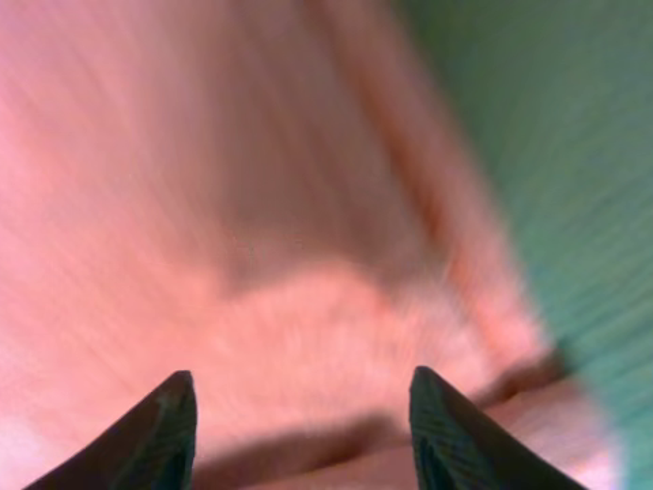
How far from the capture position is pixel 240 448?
13.8 centimetres

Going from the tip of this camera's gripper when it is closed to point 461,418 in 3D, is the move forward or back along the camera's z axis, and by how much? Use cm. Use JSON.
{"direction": "back", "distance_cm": 2.3}

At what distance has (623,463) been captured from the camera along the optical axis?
0.431 ft

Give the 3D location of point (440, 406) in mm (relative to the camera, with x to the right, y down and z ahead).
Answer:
(19, 28, 77)

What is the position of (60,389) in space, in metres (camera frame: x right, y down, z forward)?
(-0.086, 0.047, 0.136)

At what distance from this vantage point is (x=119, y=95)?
4.35 inches

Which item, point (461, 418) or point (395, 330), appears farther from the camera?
point (395, 330)

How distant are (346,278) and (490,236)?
0.127 feet

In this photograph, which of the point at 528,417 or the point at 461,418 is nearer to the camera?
the point at 461,418

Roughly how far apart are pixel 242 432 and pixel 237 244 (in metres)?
0.061

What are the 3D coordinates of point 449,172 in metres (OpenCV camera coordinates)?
(0.030, -0.018, 0.112)

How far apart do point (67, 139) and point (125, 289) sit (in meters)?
0.044

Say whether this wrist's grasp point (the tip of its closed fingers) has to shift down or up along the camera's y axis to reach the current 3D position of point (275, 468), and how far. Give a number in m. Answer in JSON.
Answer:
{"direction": "down", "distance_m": 0.037}

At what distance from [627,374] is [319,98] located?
0.363 ft

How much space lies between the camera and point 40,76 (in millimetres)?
110

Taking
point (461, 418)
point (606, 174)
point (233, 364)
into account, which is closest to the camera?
point (461, 418)

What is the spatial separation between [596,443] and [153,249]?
0.451 feet

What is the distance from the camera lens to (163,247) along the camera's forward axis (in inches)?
4.76

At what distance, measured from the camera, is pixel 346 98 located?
0.354 ft

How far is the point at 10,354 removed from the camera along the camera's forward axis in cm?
13.4

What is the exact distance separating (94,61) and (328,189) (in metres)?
0.068

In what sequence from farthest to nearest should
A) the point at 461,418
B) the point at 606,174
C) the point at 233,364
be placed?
the point at 233,364 → the point at 606,174 → the point at 461,418

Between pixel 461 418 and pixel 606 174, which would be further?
pixel 606 174

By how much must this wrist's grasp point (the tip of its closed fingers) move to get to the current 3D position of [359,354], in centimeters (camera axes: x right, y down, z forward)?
(1.5, -0.3, 3.2)

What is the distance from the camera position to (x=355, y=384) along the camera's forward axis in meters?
0.129

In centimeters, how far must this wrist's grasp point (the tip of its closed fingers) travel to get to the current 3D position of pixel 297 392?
3.8

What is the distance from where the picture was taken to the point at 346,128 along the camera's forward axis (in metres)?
0.110
